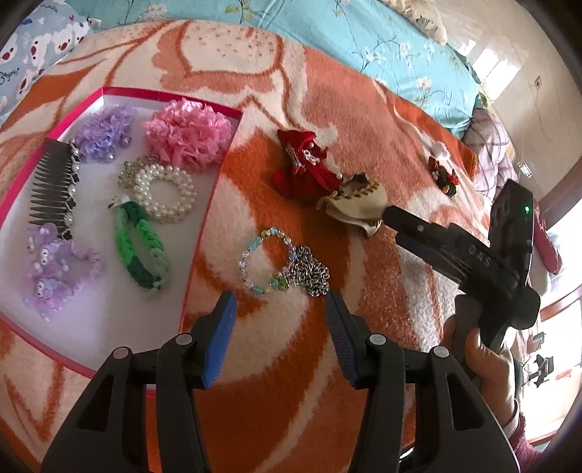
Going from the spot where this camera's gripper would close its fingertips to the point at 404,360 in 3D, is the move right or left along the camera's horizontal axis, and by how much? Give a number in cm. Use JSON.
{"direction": "right", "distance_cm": 4.8}

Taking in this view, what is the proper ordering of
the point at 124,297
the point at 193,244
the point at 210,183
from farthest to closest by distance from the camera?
the point at 210,183, the point at 193,244, the point at 124,297

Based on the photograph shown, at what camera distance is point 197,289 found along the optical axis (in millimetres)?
156

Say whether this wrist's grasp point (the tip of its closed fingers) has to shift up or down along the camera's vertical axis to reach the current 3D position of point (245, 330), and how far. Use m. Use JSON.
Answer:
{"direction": "down", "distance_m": 0.034}

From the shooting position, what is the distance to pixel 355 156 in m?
0.320

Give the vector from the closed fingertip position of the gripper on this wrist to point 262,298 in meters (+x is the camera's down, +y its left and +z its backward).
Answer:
(0.014, 0.014, -0.046)

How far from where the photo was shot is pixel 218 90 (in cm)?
27.3

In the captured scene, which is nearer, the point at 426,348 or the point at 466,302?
the point at 466,302

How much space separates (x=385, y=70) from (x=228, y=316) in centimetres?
66.5

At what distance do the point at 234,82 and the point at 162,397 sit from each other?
38.4 cm

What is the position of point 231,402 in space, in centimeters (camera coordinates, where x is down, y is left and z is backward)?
(11.7, 3.4, -12.6)

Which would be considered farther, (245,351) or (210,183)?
(210,183)

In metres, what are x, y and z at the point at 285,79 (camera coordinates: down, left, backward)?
(-0.299, -0.011, -0.347)

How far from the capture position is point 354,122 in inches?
14.06

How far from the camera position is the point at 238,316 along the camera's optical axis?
0.524 feet

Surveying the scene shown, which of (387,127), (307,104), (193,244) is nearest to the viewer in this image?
(193,244)

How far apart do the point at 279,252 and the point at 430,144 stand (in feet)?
1.784

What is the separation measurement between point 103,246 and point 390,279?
270 millimetres

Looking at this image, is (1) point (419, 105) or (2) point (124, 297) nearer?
(2) point (124, 297)

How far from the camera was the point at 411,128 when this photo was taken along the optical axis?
445mm

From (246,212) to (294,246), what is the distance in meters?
0.058

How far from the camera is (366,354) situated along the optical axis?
7.2 centimetres

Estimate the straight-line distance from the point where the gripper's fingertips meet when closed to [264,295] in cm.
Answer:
5.1

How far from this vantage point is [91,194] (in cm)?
14.6

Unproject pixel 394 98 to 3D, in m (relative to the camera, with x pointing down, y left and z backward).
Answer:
(-0.366, -0.299, -0.448)

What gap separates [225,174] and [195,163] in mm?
37

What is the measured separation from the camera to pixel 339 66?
14.78 inches
